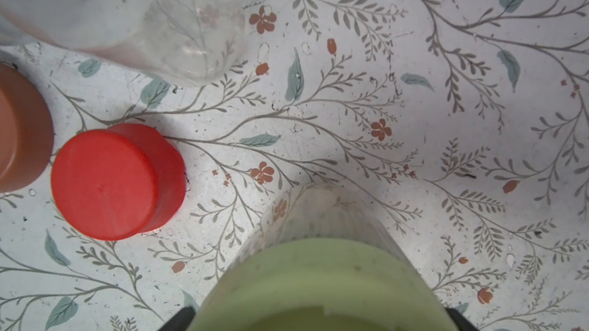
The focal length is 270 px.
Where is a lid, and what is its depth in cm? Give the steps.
Position in the image: (102, 175)
Edges: (54, 201), (153, 169)
Span in pixels = √((153 - 54)² + (201 - 169)²) = 104 px
True span ≈ 6.3 cm
Distance from the camera = focal length × true span / span in pixels = 270 × 6.3 / 104 = 16.4 cm
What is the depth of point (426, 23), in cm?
18.1
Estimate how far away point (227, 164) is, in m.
0.192
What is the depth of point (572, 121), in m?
0.190
